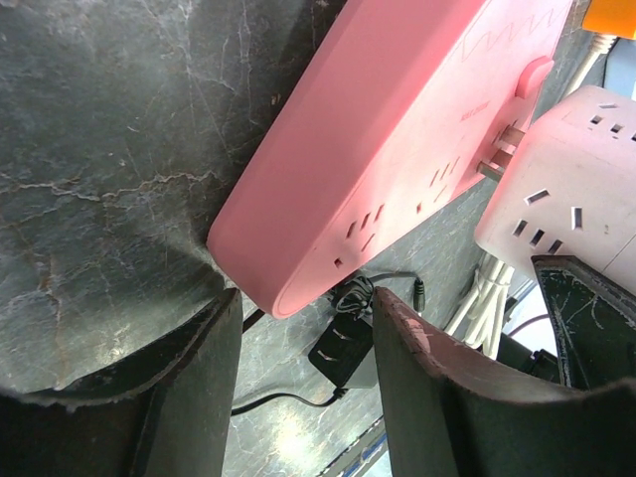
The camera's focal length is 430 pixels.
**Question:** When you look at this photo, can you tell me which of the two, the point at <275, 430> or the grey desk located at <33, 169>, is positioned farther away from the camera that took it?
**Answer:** The point at <275, 430>

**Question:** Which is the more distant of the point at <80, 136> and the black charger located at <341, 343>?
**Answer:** The black charger located at <341, 343>

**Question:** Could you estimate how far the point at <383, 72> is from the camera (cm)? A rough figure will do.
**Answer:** 10 cm

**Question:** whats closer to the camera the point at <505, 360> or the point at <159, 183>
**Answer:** The point at <159, 183>

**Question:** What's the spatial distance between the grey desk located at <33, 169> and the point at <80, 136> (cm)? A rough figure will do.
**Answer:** 1 cm

